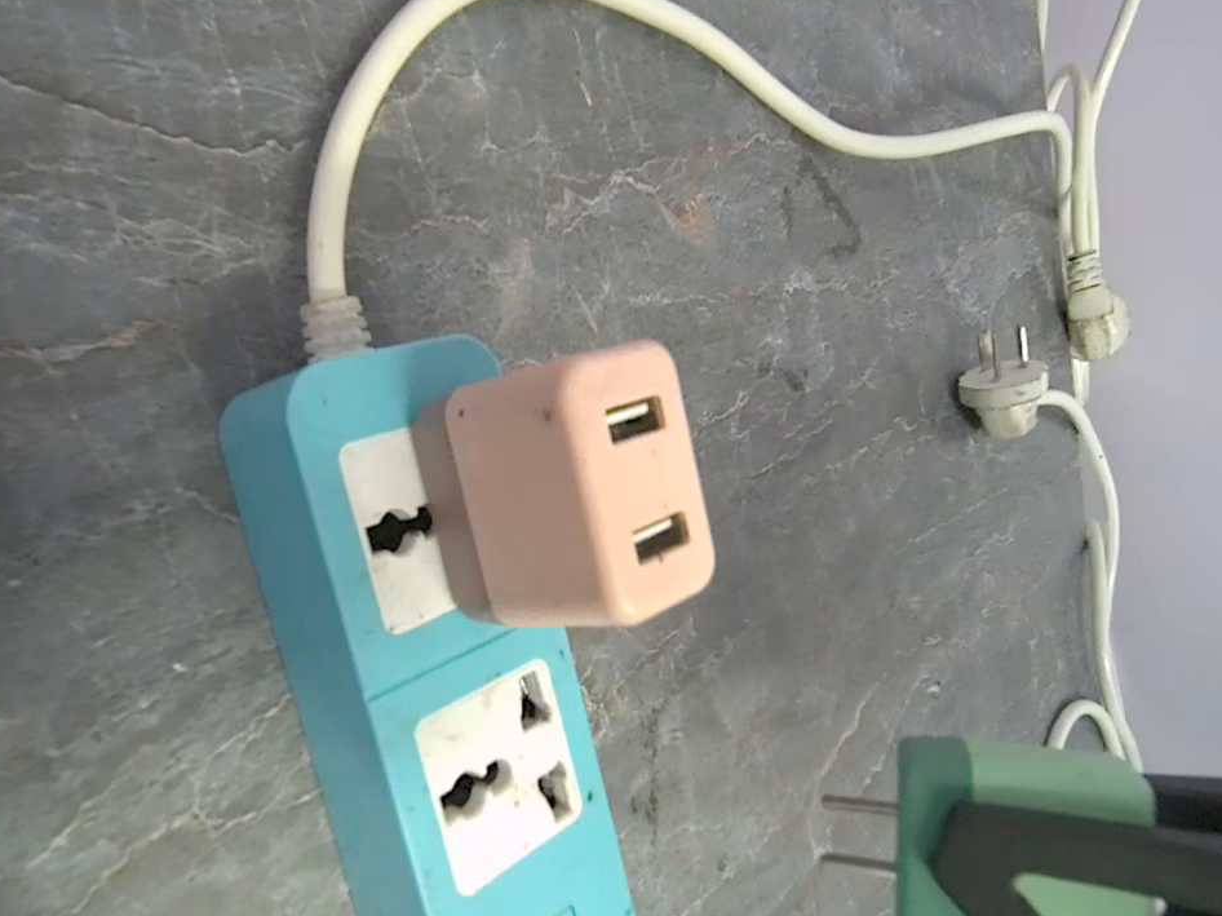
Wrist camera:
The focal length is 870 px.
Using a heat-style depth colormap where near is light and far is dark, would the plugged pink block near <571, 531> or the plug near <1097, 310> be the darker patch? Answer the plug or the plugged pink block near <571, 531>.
the plug

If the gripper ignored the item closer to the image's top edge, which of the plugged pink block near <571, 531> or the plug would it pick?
the plugged pink block

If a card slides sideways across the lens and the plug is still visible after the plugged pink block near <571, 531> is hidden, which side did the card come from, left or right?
left

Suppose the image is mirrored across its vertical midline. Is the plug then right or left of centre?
left

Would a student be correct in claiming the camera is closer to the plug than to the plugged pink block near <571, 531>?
no

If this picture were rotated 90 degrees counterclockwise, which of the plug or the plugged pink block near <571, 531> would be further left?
the plug

